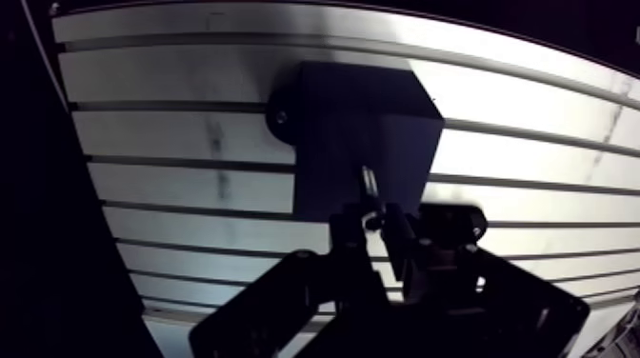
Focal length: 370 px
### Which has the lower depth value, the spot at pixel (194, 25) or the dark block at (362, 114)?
The dark block at (362, 114), by the look of it.

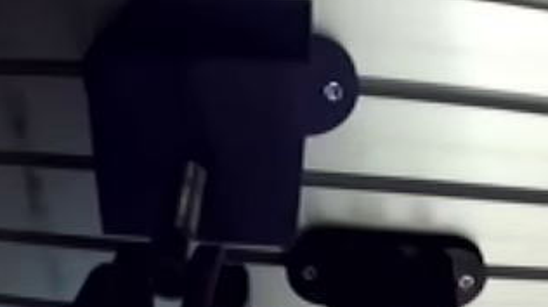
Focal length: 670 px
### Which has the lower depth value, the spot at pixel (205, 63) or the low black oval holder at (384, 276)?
The spot at pixel (205, 63), by the look of it.

